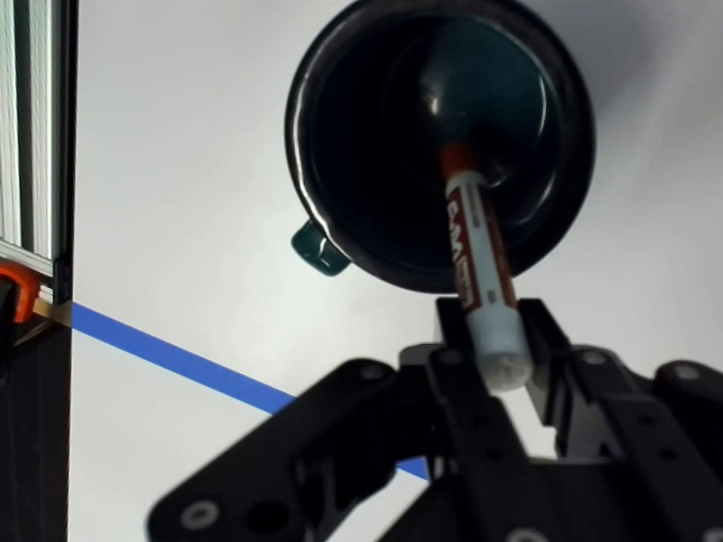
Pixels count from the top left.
How far away from the viewer does the cup located at [368, 248] sit (cm)? 20.4
Is point [513, 484] at less than 10 cm from the camera? yes
How far is it from the marker located at [480, 240] over to the orange clamp located at [15, 290] (cm)? 33.7
Please report the distance between the lens and the marker located at [480, 240]. [cm] 17.9
